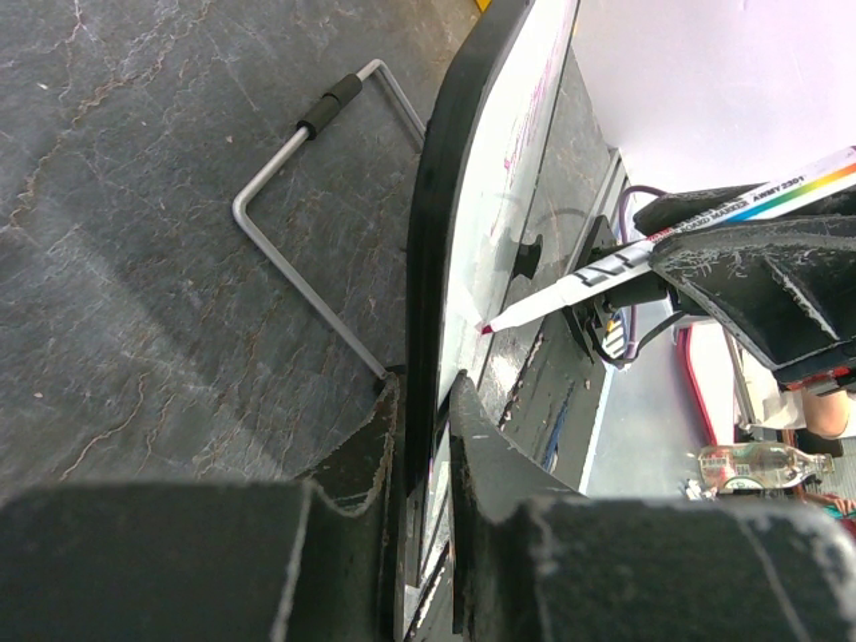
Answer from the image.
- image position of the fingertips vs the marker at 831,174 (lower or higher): lower
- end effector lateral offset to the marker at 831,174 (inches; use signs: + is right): 4.8
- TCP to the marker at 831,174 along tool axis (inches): 2.0
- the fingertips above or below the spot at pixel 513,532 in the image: above
